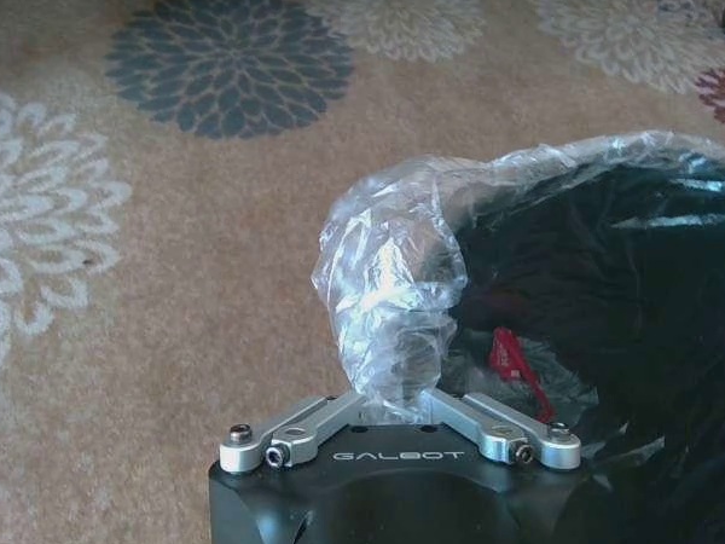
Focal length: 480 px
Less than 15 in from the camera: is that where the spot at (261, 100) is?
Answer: no
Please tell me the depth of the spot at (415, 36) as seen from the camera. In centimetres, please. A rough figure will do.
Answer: 83 cm
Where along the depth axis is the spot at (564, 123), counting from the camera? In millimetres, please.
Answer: 767 mm
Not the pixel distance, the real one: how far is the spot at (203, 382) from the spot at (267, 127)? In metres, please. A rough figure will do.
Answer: 0.37 m
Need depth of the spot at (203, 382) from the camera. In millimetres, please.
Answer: 476 mm
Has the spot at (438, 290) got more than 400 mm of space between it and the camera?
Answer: no
